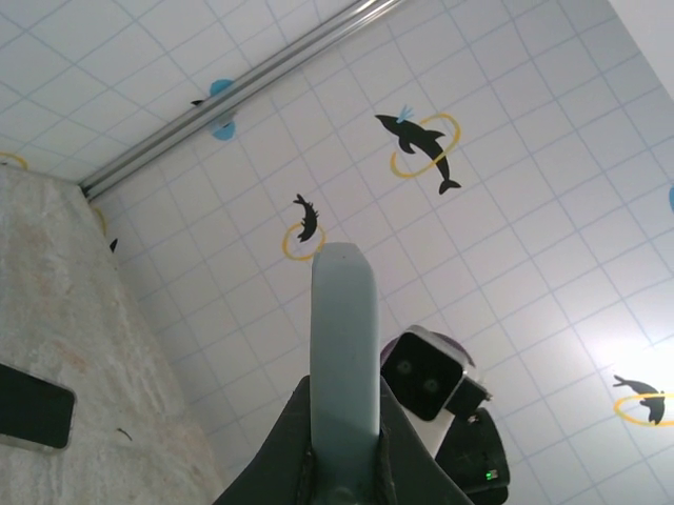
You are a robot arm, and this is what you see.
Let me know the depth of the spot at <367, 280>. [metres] 0.071 metres
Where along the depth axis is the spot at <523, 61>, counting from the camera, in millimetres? 694 millimetres
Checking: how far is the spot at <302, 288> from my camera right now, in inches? 29.0 inches
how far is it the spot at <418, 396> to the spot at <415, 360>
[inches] 0.8 inches
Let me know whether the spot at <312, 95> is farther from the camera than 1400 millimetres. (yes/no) No
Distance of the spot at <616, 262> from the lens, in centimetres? 67.5 centimetres
